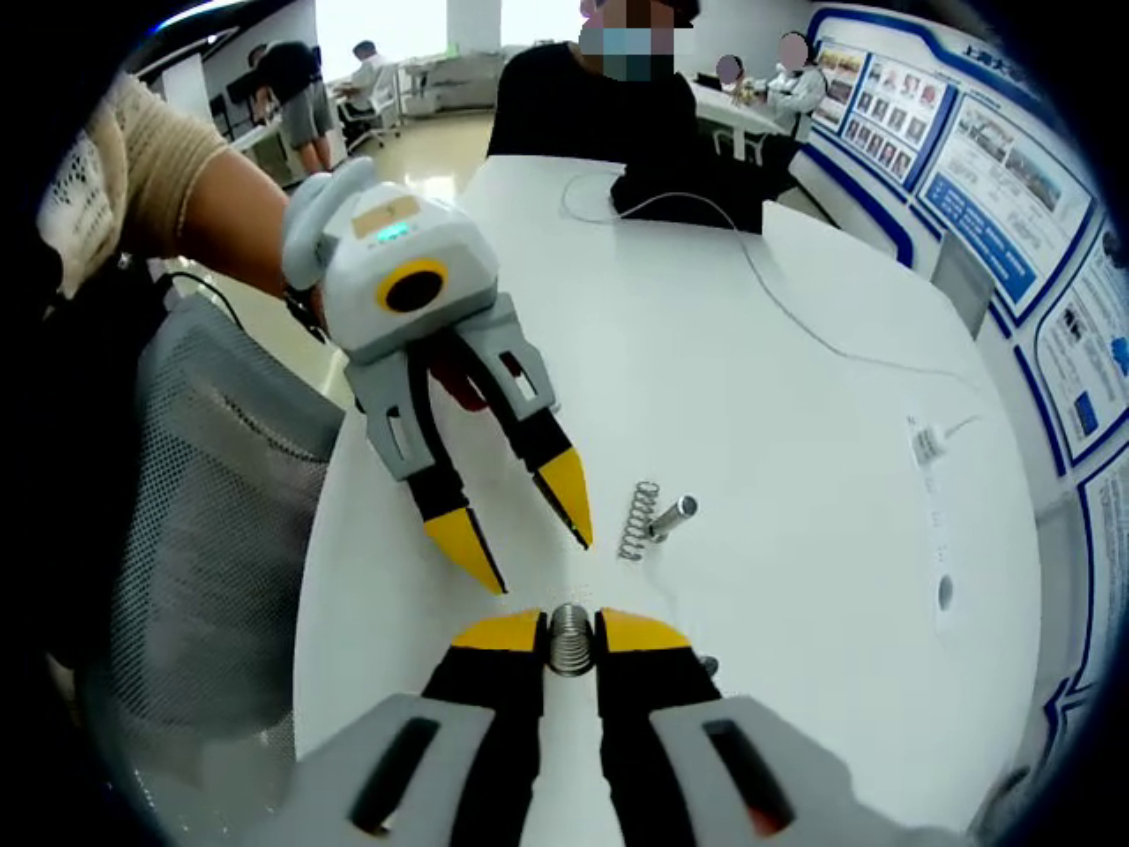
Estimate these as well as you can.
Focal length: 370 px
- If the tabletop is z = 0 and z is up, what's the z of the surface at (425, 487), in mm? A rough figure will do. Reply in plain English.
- The surface at (425, 487) is 80 millimeters above the tabletop.
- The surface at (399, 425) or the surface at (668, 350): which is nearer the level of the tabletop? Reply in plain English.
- The one that's lower is the surface at (668, 350).
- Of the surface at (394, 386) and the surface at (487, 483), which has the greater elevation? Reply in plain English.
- The one that's higher is the surface at (394, 386).
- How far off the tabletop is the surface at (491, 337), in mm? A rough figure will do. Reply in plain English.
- Measured up from the tabletop, the surface at (491, 337) is at 103 millimeters.
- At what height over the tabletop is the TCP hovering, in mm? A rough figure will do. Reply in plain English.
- The fingertips are 96 millimeters off the tabletop.
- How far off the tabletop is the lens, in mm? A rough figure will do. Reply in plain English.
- The lens's height over the tabletop is 235 millimeters.
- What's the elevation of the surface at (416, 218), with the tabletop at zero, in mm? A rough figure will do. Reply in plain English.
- Relative to the tabletop, the height of the surface at (416, 218) is 172 millimeters.
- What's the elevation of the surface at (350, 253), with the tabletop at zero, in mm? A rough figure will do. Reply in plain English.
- Relative to the tabletop, the height of the surface at (350, 253) is 170 millimeters.
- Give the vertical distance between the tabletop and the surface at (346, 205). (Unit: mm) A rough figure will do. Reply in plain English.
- The surface at (346, 205) is 177 millimeters above the tabletop.
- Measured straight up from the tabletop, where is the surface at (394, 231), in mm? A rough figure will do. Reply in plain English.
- Measured up from the tabletop, the surface at (394, 231) is at 172 millimeters.
